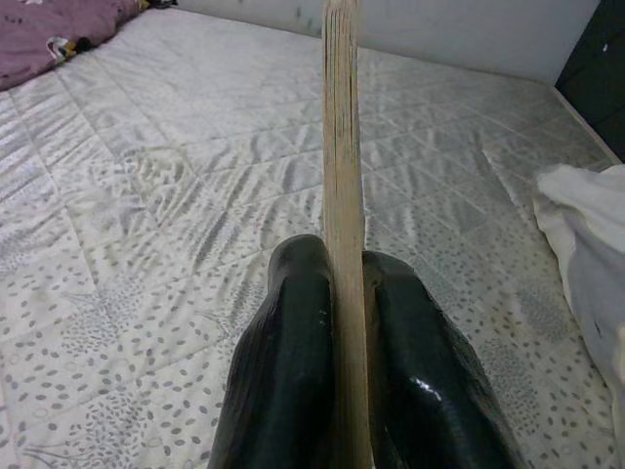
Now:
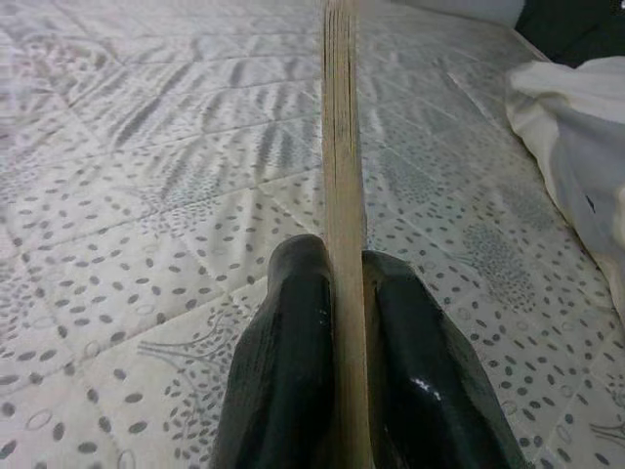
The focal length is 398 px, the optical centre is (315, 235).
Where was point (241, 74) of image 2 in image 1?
[292, 177]
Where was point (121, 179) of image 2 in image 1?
[200, 303]
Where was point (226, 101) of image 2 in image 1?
[280, 210]
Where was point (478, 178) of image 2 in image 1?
[499, 283]
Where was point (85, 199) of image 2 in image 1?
[175, 326]
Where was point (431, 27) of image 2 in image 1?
[469, 93]
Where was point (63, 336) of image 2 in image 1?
[168, 456]
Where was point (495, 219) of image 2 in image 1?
[511, 331]
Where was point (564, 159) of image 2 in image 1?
[579, 275]
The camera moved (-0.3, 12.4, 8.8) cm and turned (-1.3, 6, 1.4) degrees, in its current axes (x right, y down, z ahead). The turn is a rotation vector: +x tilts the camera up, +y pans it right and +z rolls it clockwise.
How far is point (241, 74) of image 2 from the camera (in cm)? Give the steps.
In image 1: (292, 177)
Lens distortion: small
Corrected for the turn = (292, 177) rotated by (1.3, -6, -1.4) degrees = (248, 168)
Parallax in y = 168 - 74 = 94 px
Pixels from centre = 168 - 235 = -67 px
Depth = (focal length · move down - pixels from centre · move ahead) / parallax = (398 · 12.4 - (-67) · 8.8) / 94 = (4935.2 - (-589.6)) / 94 = 5524.8 / 94 = 58.8 cm
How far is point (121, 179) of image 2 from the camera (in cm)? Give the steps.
In image 1: (200, 303)
Lens distortion: small
Corrected for the turn = (200, 303) rotated by (1.3, -6, -1.4) degrees = (155, 299)
Parallax in y = 299 - 179 = 120 px
Pixels from centre = 299 - 235 = 64 px
Depth = (focal length · move down - pixels from centre · move ahead) / parallax = (398 · 12.4 - 64 · 8.8) / 120 = (4935.2 - 563.2) / 120 = 4372 / 120 = 36.4 cm
